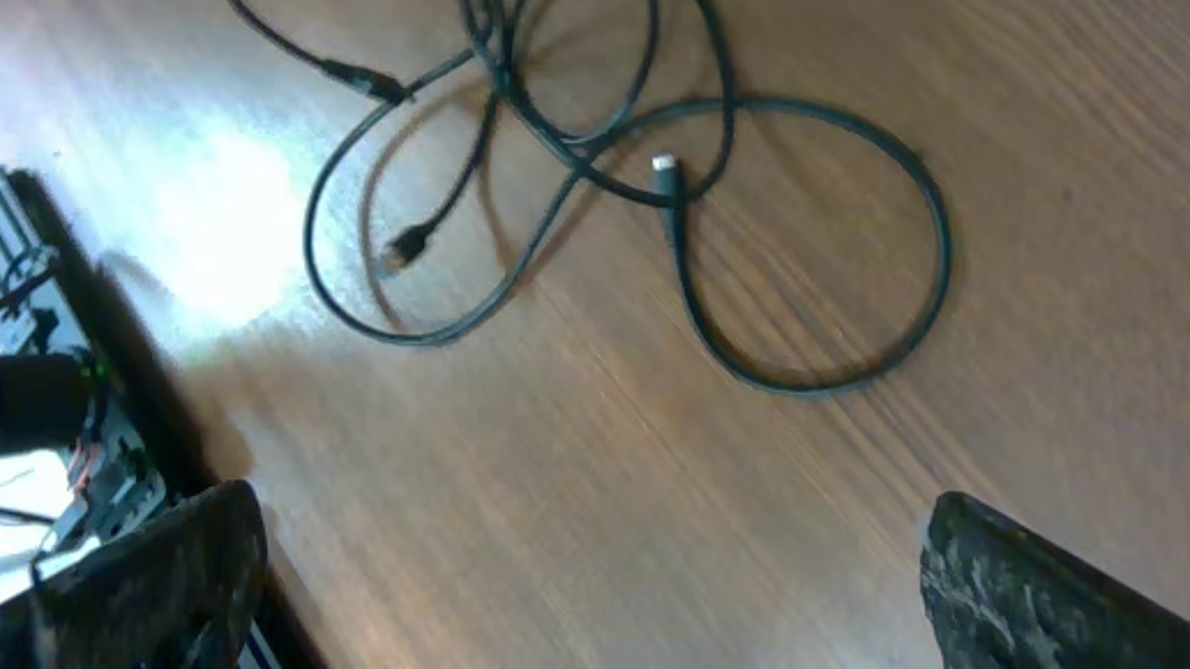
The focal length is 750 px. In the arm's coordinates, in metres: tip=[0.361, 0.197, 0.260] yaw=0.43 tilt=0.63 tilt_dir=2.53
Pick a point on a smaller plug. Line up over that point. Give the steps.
Smaller plug: at (404, 250)
Spot straight below the gripper: (803, 388)
Gap right in the image ≈ -0.223 m
Gap up in the image ≈ 0.071 m
Image right, in the arm's axes = (cos(yaw), sin(yaw)) = (cos(0.43), sin(0.43)) = (0.909, 0.417)
Image up, in the arm's axes = (-sin(yaw), cos(yaw)) = (-0.417, 0.909)
Move = gap right * image right + gap up * image up = -0.223 * (0.909, 0.417) + 0.071 * (-0.417, 0.909) = (-0.232, -0.028) m
Target = tip + move = (0.361, 0.197) + (-0.232, -0.028) = (0.129, 0.169) m
Length of the move = sqrt((-0.232)^2 + (-0.028)^2) = 0.234 m
Lined up already (within 0.02 m)? 0.234 >= 0.02, so no
